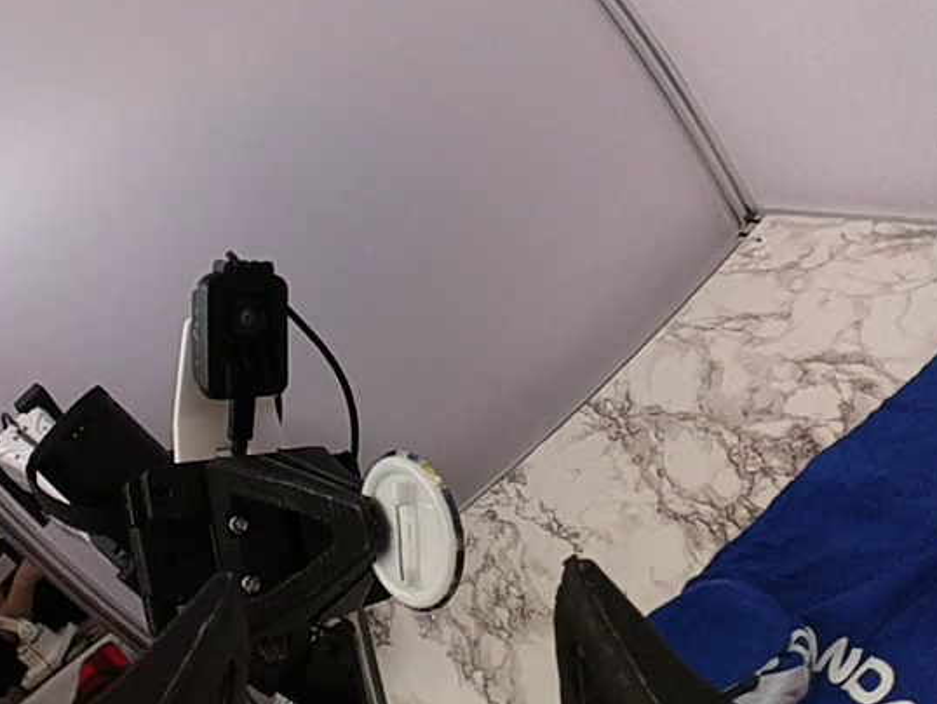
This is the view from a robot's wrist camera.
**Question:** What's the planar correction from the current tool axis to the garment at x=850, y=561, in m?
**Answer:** right by 0.297 and down by 0.189

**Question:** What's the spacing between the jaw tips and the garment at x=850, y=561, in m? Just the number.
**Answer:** 0.370

